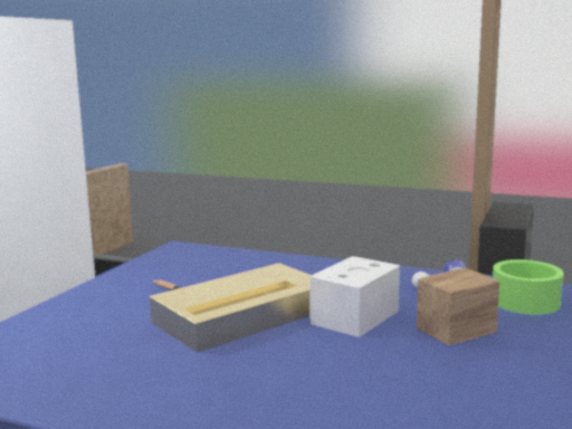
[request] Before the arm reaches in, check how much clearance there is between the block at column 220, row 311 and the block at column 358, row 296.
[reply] 0.2 inches
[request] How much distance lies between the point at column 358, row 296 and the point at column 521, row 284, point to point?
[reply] 9.4 inches
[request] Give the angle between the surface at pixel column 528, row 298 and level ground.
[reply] 90°
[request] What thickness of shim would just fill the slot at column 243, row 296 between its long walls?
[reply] 1.2 inches
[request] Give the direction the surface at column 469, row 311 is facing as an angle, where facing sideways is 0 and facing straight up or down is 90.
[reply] 0°
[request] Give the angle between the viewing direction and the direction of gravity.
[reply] 76°
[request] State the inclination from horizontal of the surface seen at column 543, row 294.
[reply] 90°
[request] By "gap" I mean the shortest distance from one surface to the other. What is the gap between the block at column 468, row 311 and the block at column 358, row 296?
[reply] 1.9 inches
